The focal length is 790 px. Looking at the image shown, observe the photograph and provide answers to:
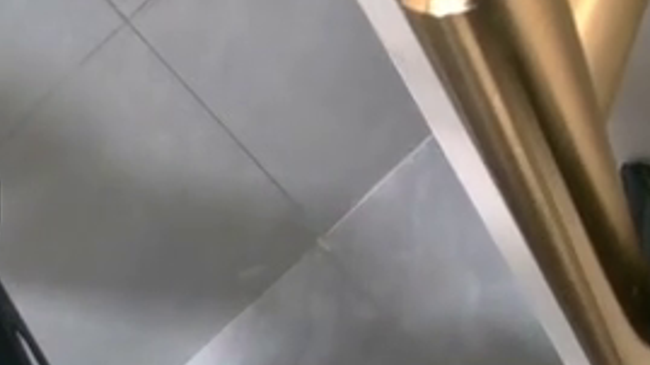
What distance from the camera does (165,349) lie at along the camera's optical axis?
88.6 cm

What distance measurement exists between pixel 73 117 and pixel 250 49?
0.164 meters

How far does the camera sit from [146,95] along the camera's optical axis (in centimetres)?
67.9

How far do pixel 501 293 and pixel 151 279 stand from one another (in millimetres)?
361

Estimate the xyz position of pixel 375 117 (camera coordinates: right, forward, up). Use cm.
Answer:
(5.0, 82.5, 6.6)

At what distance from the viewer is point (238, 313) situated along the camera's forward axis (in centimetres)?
90.8

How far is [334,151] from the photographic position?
2.709 feet

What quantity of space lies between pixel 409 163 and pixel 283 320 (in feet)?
0.766

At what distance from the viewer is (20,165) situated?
66.4cm

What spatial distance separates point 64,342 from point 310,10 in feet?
1.385

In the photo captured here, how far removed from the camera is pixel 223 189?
786mm

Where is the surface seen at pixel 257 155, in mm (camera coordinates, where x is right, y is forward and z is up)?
(-68, 781, 26)

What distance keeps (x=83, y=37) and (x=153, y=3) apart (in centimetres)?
6.2

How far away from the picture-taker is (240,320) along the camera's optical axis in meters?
0.947

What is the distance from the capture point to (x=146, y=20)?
2.084ft

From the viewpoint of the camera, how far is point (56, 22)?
1.973 ft

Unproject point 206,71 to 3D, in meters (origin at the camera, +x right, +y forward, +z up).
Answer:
(-0.105, 0.694, 0.097)

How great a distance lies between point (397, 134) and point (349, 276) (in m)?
0.180
